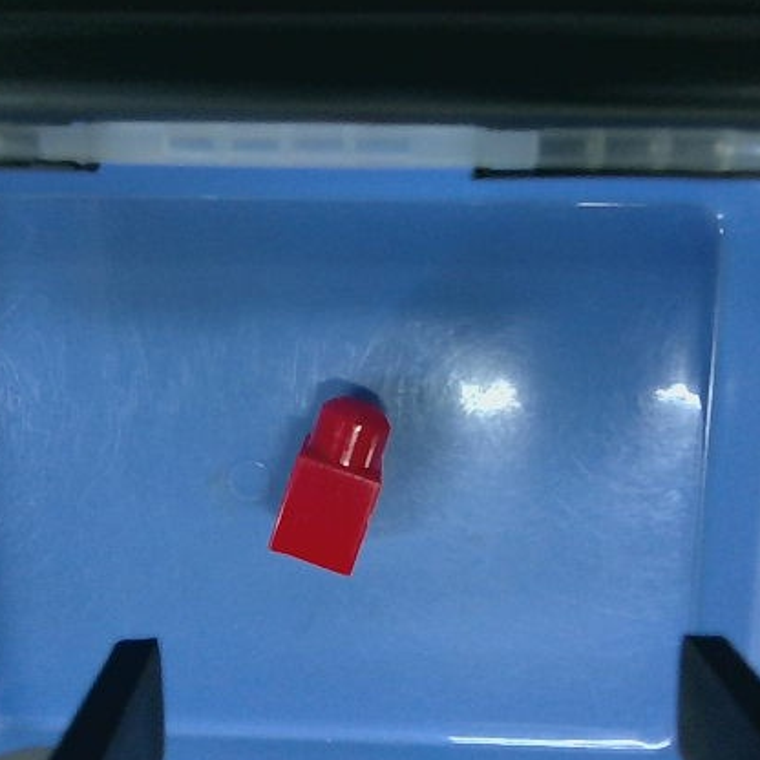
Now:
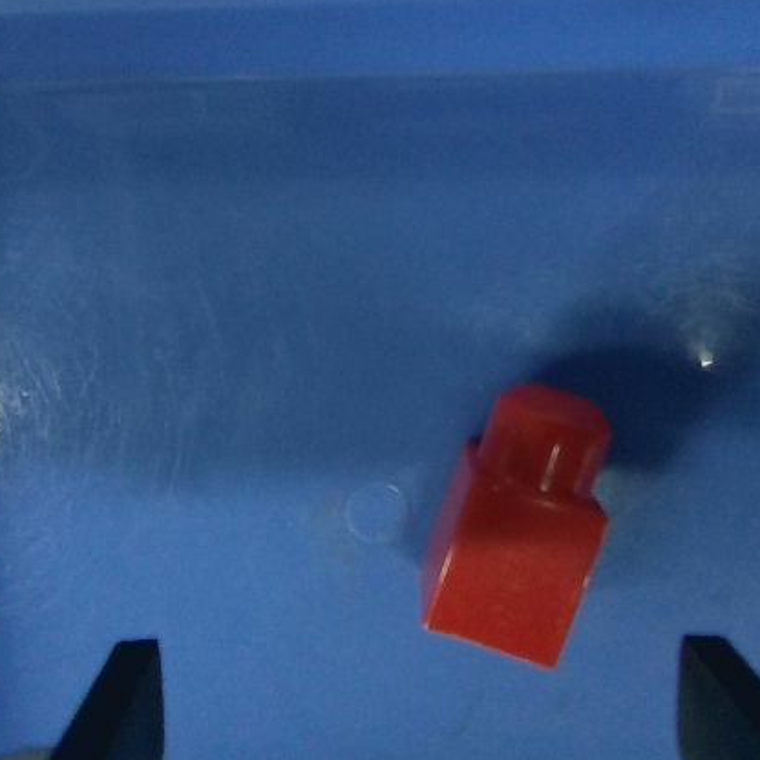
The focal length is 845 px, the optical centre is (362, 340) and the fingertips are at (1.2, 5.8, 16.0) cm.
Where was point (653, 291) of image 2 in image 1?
[426, 339]
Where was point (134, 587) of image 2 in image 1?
[86, 530]
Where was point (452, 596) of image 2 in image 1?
[285, 528]
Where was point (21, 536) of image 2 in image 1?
[9, 493]
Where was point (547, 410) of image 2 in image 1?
[352, 412]
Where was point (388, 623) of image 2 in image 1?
[255, 554]
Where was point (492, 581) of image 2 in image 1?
[311, 519]
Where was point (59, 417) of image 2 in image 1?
[38, 414]
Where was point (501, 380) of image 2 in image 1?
[328, 394]
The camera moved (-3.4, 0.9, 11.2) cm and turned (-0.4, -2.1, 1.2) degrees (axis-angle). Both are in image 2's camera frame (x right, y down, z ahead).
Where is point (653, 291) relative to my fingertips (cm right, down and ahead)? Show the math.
Match in image 1: (426, 339)
Lens distortion: small
With the camera's turn undone = (426, 339) rotated by (0.4, 2.1, -1.2) degrees = (457, 331)
Disparity in x = 457 - 653 = -196 px
Pixels from centre = 457 - 362 = 95 px
Depth = (focal length * move right - pixels from centre * move ahead) / disparity = (845 * (-3.4) - 95 * 11.2) / (-196) = (-2873 - 1064) / (-196) = -3937 / (-196) = 20.1 cm
Right of the camera = (x - centre x) * depth / focal length = (653 - 362) * 20.1 / 845 = 6.9 cm
Down from the camera = (y - centre y) * depth / focal length = (291 - 340) * 20.1 / 845 = -1.2 cm
From the fingertips = (right, down, depth) - fingertips = (6.9, -1.2, 20.1) - (1.2, 5.8, 16.0) = (5.7, -7.0, 4.1) cm
If I closed now, would that point be between the fingertips? no
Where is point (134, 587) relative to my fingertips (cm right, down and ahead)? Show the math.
Match in image 1: (86, 530)
Lens distortion: small
With the camera's turn undone = (86, 530) rotated by (0.4, 2.1, -1.2) degrees = (124, 527)
Disparity in y = 527 - 587 = -60 px
Pixels from centre = 527 - 340 = 187 px
Depth = (focal length * move down - pixels from centre * move ahead) / disparity = (845 * 0.9 - 187 * 11.2) / (-60) = (760.5 - 2094.4) / (-60) = -1333.9 / (-60) = 22.2 cm
Right of the camera = (x - centre x) * depth / focal length = (134 - 362) * 22.2 / 845 = -6.0 cm
Down from the camera = (y - centre y) * depth / focal length = (587 - 340) * 22.2 / 845 = 6.5 cm
From the fingertips = (right, down, depth) - fingertips = (-6.0, 6.5, 22.2) - (1.2, 5.8, 16.0) = (-7.2, 0.7, 6.2) cm
If I closed now, would that point be between the fingertips? no
